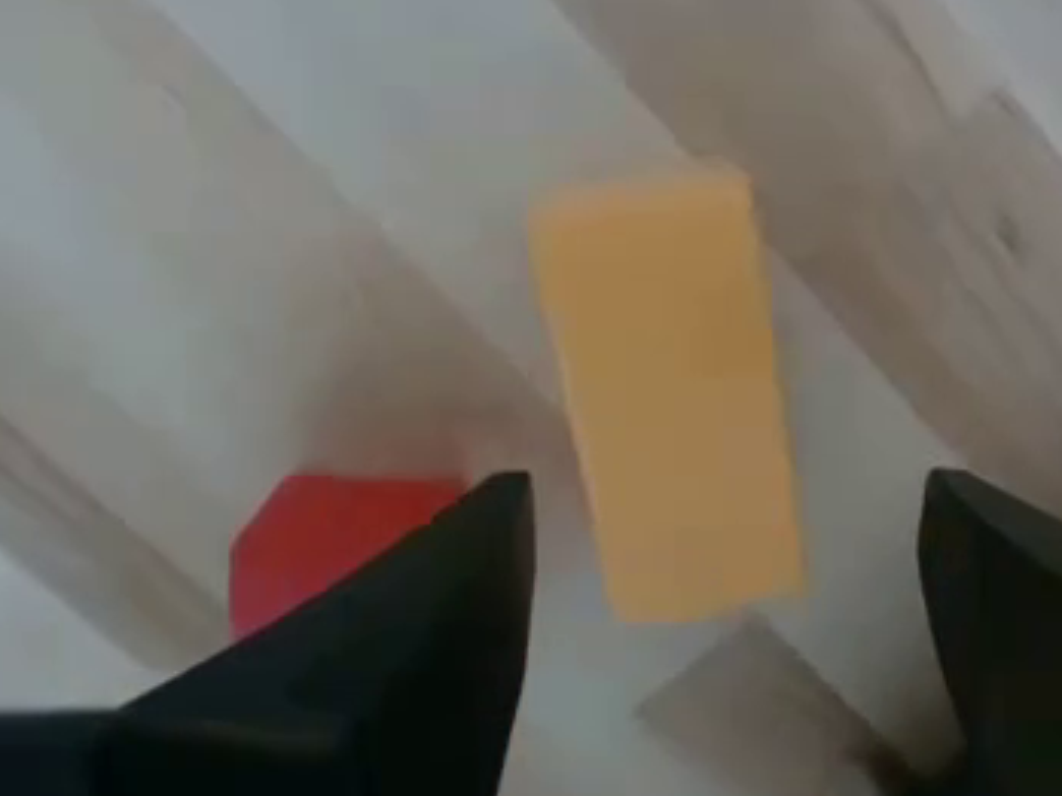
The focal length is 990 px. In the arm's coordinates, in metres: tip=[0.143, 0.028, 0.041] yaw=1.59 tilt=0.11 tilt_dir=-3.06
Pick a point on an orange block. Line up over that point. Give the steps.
Orange block: at (648, 245)
Spot straight below the gripper: (710, 427)
Offset right in the image ≈ -0.009 m
Offset up in the image ≈ 0.026 m
Image right, in the arm's axes = (cos(yaw), sin(yaw)) = (cos(1.59), sin(1.59)) = (-0.019, 1.000)
Image up, in the arm's axes = (-sin(yaw), cos(yaw)) = (-1.000, -0.019)
Move = offset right × image right + offset up × image up = -0.009 × (-0.019, 1.000) + 0.026 × (-1.000, -0.019) = (-0.026, -0.009) m
Target = tip + move = (0.143, 0.028) + (-0.026, -0.009) = (0.117, 0.019) m
Distance to move = √((-0.026)² + (-0.009)²) = 0.028 m
Lined up before the move (within 0.02 m)? 0.028 ≥ 0.02, so no
